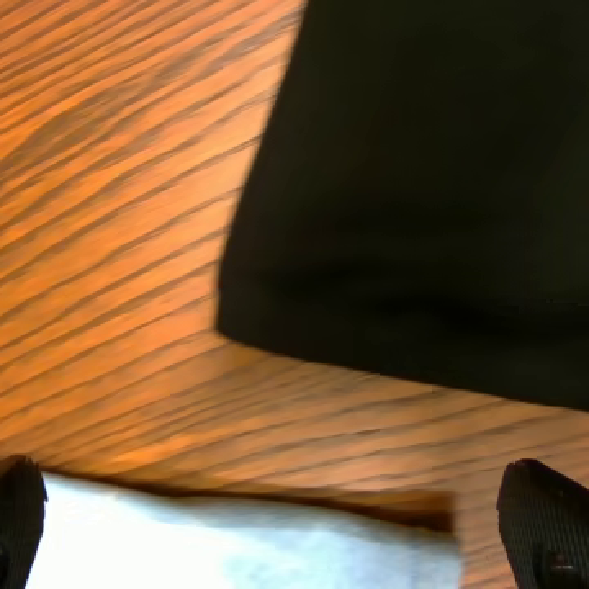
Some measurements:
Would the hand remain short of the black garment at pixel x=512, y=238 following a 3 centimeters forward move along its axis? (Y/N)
Y.
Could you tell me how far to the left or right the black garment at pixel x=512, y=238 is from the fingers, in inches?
right: 2.9
